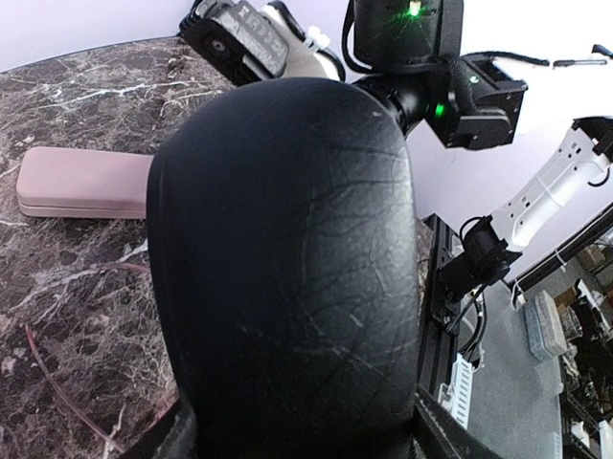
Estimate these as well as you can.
* **dist the surface at 39,83 to the surface at 420,173:** 719mm
* **depth of the surface at 215,166:** 67mm
* **the surface at 124,186 distance to camera:** 290mm
* **camera-nearest of the surface at 196,403 and the surface at 420,173:** the surface at 196,403
* **the surface at 124,186 distance from the surface at 196,403:** 275mm
